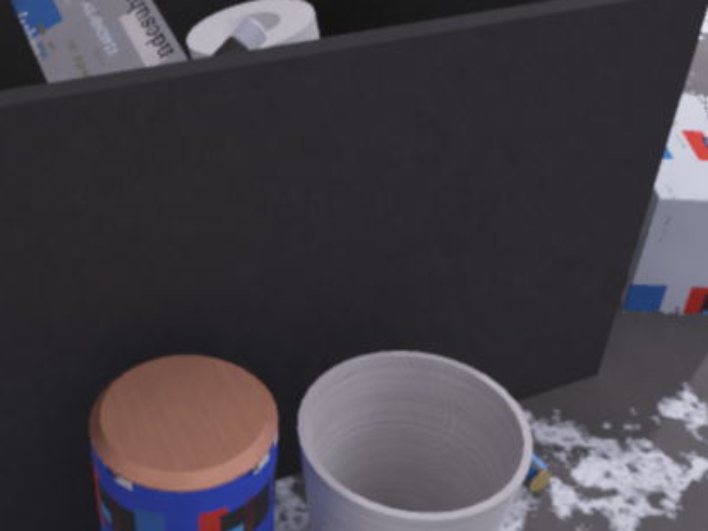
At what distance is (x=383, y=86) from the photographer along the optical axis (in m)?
0.376

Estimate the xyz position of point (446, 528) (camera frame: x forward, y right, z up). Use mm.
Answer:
(343, 32, -91)

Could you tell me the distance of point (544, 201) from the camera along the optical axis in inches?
17.99

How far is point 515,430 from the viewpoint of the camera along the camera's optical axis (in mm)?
383

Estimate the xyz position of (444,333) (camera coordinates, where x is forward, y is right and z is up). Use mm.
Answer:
(476, 43, -32)

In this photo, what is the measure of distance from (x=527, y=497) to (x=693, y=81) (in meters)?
0.523

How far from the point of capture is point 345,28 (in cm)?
70.3

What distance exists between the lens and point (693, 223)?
57.3cm

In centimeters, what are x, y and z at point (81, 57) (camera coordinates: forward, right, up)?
(45.4, -12.6, 9.6)

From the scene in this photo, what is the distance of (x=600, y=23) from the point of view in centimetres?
41.2

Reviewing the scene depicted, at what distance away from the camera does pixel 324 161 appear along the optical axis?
0.383 m

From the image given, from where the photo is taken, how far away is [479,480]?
0.410 meters

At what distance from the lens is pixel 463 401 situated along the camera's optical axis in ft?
1.336
